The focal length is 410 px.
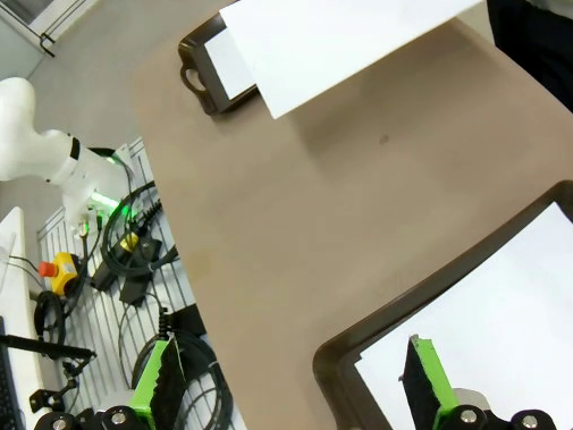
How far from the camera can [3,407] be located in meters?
0.769

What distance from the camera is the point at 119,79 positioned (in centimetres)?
250.2

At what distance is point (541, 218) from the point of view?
0.419 m

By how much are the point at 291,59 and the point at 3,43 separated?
435.0 centimetres

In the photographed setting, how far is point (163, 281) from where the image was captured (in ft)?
2.642

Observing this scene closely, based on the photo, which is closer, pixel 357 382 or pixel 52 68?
pixel 357 382

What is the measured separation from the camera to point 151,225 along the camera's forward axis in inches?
34.38

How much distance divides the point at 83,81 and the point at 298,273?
9.706 ft

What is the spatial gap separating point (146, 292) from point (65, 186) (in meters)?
0.308

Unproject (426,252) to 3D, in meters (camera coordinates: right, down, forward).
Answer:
(0.169, 0.045, 0.475)

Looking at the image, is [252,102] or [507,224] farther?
[252,102]

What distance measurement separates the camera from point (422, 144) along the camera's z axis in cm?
53.1

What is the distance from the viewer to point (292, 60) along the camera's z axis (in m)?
0.459

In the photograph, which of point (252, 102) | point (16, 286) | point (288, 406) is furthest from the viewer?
point (16, 286)

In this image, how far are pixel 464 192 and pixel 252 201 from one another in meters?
0.303

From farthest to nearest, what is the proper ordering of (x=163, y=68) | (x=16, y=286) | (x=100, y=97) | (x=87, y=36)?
(x=87, y=36) > (x=100, y=97) > (x=16, y=286) > (x=163, y=68)

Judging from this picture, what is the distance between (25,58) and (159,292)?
4.116 metres

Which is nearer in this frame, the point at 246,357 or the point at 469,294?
the point at 469,294

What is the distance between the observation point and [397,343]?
1.453 feet

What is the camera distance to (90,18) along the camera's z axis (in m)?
3.330

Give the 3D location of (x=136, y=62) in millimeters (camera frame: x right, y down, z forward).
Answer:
(-1005, -1025, 2497)

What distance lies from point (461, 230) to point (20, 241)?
114.4 cm

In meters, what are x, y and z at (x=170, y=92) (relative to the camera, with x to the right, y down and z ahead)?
(-0.242, -0.257, 0.808)
